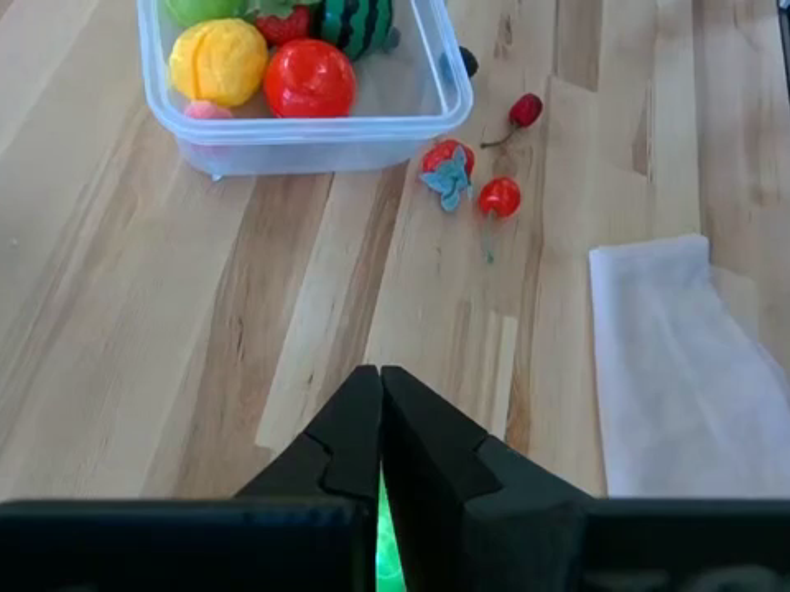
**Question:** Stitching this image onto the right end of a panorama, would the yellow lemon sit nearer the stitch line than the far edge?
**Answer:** yes

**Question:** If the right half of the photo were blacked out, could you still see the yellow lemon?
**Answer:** yes

